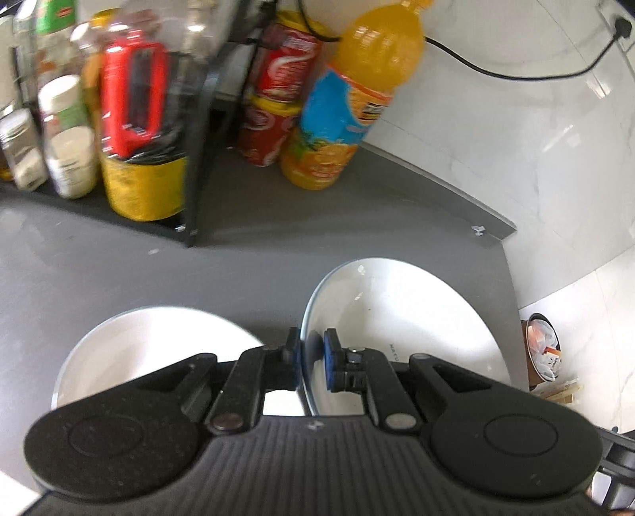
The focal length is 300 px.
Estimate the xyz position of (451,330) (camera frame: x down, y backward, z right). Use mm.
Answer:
(49, -199, 103)

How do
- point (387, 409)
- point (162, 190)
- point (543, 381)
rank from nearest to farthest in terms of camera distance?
point (387, 409)
point (162, 190)
point (543, 381)

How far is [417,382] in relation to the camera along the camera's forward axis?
8.4cm

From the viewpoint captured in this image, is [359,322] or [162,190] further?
[162,190]

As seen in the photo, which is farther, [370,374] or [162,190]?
[162,190]

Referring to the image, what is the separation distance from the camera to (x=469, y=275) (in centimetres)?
45.3

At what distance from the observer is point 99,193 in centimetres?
25.4

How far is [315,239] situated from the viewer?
35.3cm

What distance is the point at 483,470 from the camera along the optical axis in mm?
39

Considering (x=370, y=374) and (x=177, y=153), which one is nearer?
(x=370, y=374)

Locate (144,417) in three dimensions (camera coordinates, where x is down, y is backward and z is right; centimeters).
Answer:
(3.6, -5.4, -4.0)

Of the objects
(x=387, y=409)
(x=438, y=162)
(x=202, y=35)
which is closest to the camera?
(x=387, y=409)

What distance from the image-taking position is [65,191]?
0.22 metres

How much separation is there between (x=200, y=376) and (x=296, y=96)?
312 mm

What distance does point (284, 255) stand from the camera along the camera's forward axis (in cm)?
32.5

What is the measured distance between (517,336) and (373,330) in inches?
17.25

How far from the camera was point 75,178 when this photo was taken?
0.22 metres

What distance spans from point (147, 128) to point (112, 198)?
93mm

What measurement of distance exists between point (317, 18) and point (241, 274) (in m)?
0.30

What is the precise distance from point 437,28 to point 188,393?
39.7 centimetres

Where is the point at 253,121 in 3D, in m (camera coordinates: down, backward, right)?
(-0.167, -0.312, -0.070)

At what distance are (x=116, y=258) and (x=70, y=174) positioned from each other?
0.10 meters

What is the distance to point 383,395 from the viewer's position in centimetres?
7.1
